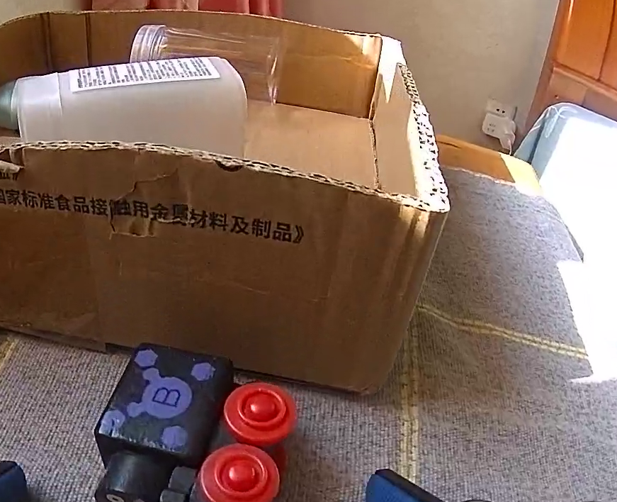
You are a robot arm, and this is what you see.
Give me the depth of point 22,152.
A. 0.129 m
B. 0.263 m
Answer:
A
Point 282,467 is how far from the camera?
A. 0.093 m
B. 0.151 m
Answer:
B
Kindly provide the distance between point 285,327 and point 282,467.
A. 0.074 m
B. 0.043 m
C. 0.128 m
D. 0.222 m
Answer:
B
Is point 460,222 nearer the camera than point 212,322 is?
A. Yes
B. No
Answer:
B
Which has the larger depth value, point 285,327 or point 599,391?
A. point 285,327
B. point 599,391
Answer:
B
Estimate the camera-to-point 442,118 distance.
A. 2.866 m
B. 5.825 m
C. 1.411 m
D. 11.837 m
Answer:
C
